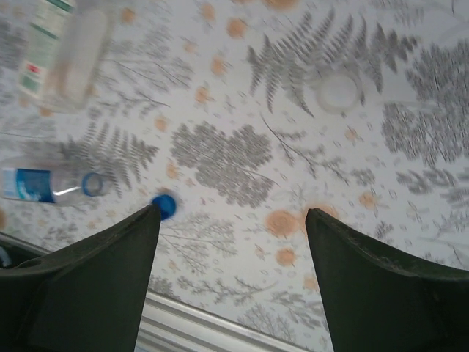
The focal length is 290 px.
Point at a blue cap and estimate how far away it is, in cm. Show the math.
Position in the image: (165, 202)
Endpoints: (159, 195), (171, 215)
Apparent span = √((171 − 159)² + (215 − 195)²) = 23 px
Physical span ≈ 2.9 cm
Depth = focal length × physical span / apparent span = 290 × 2.9 / 23 = 36.6 cm
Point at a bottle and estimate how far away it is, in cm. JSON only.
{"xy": [70, 31], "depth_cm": 30.7}
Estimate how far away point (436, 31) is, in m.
0.247
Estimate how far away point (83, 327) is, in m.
0.075
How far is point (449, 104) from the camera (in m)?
0.251
